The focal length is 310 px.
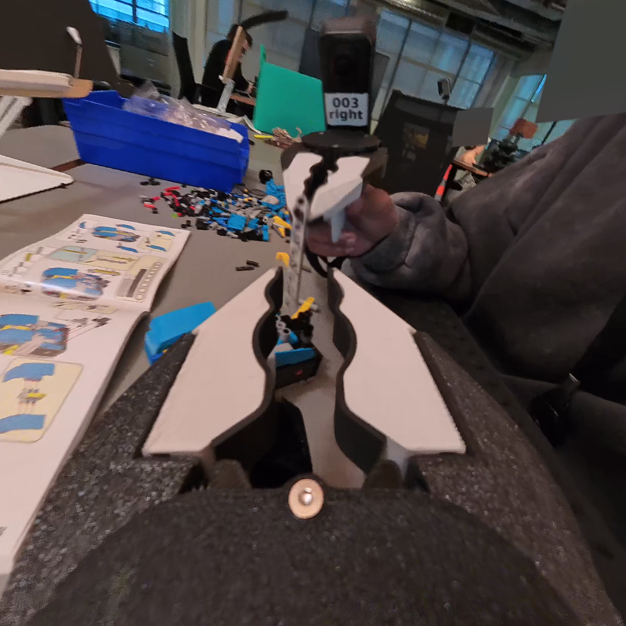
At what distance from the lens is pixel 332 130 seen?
295mm

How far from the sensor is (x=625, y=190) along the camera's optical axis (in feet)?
0.821

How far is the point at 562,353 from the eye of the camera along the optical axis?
0.271m

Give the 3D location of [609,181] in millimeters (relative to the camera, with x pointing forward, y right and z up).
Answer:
(262, 256, 115)

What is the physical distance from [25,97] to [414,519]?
1.921 feet

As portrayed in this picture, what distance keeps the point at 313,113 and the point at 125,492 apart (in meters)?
1.595

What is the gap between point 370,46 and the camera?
0.749 feet

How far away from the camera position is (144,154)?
0.532 m

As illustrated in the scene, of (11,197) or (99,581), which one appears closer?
(99,581)

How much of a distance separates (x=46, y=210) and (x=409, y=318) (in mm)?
468

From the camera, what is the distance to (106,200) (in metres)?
0.439

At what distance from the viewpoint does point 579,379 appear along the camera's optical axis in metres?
0.249

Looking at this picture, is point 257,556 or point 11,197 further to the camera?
point 11,197

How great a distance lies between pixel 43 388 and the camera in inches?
7.54

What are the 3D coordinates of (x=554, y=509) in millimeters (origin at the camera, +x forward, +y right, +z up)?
(56, 42, -34)

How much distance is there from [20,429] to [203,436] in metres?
0.182

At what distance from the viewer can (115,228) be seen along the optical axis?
38.1cm

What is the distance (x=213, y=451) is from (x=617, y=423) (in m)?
0.278

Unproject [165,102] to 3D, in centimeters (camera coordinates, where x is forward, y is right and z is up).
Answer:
(59.2, -29.7, 42.5)

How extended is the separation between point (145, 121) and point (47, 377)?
48.7 centimetres
